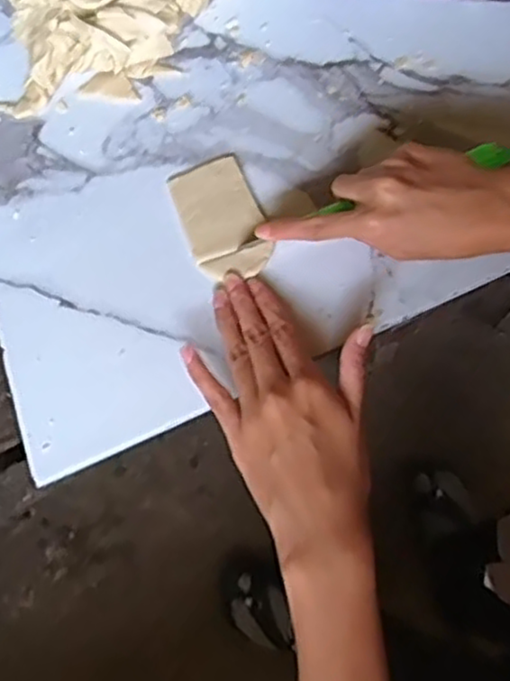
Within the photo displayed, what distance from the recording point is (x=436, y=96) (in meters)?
0.468

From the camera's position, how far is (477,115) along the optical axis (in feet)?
1.507

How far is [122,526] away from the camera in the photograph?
127.9 cm

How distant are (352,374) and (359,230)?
0.084 metres

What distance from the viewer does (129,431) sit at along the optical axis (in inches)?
18.09

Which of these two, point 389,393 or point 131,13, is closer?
point 131,13

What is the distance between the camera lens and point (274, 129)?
481 mm

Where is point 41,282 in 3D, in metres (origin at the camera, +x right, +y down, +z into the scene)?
(-0.143, -0.044, 0.486)

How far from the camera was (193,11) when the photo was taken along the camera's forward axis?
486mm

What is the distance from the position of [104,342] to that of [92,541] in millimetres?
866

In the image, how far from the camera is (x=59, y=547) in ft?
4.086

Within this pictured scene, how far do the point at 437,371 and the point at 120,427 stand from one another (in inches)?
37.92

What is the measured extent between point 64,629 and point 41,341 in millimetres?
956

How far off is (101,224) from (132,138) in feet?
0.218

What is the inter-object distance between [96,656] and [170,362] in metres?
1.012

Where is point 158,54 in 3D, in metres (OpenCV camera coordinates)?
(-0.074, -0.213, 0.487)

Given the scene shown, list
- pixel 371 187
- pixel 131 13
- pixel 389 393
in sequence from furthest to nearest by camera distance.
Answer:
pixel 389 393, pixel 131 13, pixel 371 187

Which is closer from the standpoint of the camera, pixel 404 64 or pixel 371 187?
pixel 371 187

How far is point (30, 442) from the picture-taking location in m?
0.467

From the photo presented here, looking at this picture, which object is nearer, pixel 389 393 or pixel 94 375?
pixel 94 375

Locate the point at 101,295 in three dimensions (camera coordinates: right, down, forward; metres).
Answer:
(-0.102, -0.035, 0.480)

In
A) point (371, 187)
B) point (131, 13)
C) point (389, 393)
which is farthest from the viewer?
point (389, 393)

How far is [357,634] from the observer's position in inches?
14.51
